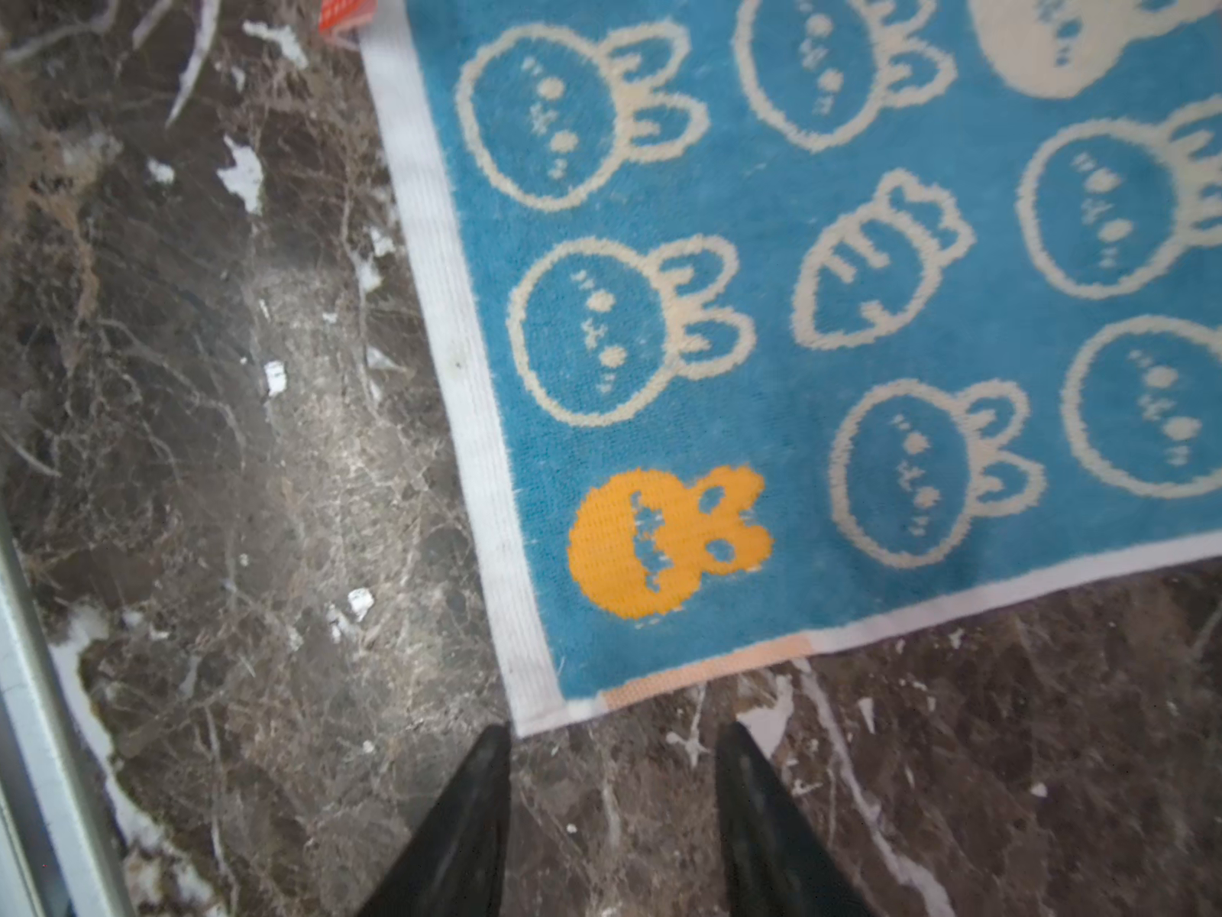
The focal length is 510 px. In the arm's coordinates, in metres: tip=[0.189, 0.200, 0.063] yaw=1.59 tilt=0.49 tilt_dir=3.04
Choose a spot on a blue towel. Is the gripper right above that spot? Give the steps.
Blue towel: pixel (853, 278)
Where the gripper would land: (595, 649)
Error right in the picture ≈ 0.077 m
Error up in the picture ≈ 0.102 m
Picture right, in the arm's axes = (cos(yaw), sin(yaw)) = (cos(1.59), sin(1.59)) = (-0.019, 1.000)
Picture up, in the arm's axes = (-sin(yaw), cos(yaw)) = (-1.000, -0.019)
Move = error right * picture right + error up * picture up = 0.077 * (-0.019, 1.000) + 0.102 * (-1.000, -0.019) = (-0.103, 0.075) m
Goal = tip + move = (0.189, 0.200) + (-0.103, 0.075) = (0.086, 0.275) m
Length of the move = sqrt((-0.103)^2 + 0.075^2) = 0.127 m
Lined up (within 0.02 m)? 0.127 >= 0.02, so no
